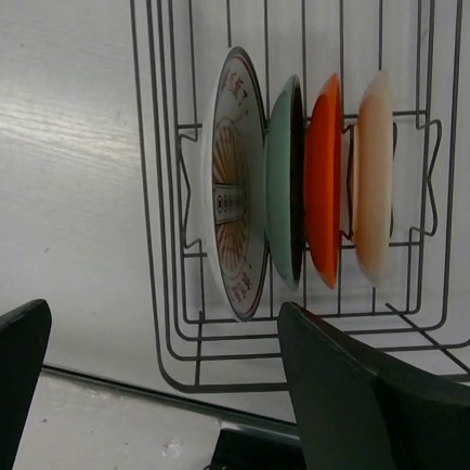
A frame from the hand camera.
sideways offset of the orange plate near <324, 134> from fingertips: Right: 91 millimetres
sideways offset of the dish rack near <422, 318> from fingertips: Right: 232 millimetres
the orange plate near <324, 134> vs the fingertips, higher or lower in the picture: Higher
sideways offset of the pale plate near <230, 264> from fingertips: Right: 36 millimetres
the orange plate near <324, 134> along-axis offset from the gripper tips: 135 millimetres
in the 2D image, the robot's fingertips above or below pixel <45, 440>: Above
